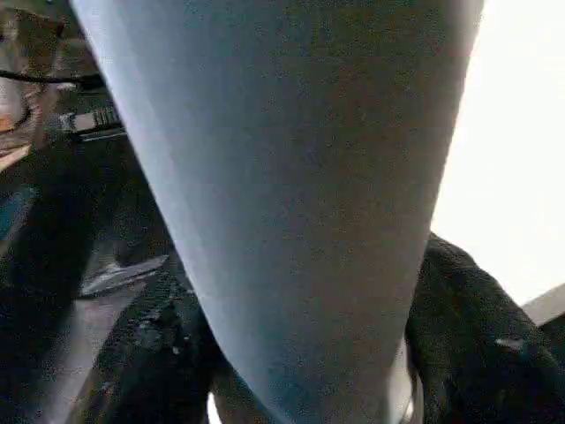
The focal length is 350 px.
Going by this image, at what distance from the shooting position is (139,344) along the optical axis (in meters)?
0.062

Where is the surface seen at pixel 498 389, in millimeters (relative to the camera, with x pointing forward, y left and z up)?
(60, -37, -30)

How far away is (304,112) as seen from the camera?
0.136ft

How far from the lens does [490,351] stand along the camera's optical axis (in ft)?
0.206

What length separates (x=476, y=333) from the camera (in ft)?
0.216

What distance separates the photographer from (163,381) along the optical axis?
6.3 centimetres

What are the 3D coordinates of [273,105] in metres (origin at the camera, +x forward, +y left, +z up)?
(0.041, 0.001, 0.013)

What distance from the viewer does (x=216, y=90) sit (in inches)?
1.59

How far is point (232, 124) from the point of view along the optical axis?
0.042m

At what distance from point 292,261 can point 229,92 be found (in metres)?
0.026

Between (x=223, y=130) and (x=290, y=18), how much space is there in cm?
1.5

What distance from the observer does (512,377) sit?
2.32 inches

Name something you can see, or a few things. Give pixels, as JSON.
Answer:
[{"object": "leg", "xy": [291, 177]}]
